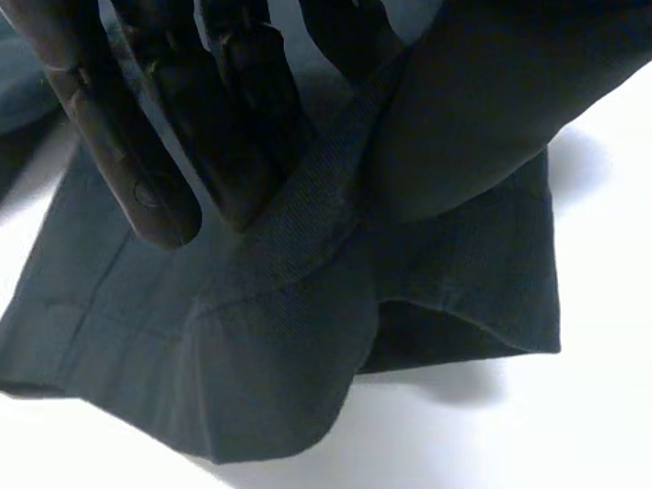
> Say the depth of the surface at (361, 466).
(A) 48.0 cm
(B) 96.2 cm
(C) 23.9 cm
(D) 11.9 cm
C
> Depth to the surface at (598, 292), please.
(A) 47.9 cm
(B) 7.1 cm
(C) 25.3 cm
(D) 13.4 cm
C
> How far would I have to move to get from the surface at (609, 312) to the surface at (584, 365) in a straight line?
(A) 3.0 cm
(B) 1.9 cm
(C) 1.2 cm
A
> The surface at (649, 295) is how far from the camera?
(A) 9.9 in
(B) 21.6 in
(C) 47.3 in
A
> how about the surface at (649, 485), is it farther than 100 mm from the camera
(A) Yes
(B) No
A
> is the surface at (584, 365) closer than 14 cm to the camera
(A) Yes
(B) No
B
